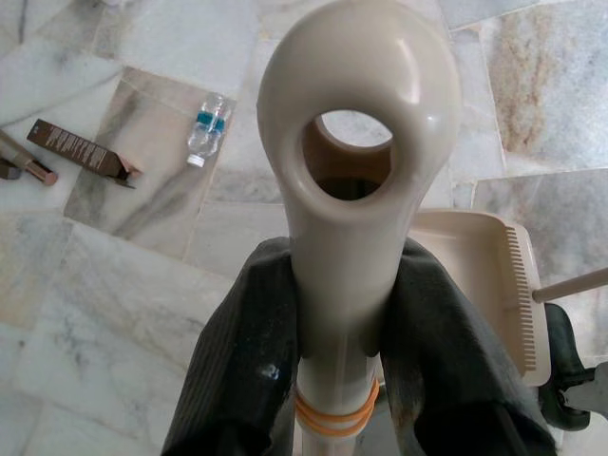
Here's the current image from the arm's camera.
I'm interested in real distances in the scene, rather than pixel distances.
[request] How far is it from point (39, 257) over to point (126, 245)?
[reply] 17.1cm.
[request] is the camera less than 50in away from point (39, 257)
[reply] Yep.
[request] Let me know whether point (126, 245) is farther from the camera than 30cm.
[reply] Yep.
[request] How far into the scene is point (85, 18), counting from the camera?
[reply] 74.8cm.
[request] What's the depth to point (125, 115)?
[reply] 72.2cm.
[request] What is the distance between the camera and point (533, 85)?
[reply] 68.5cm.
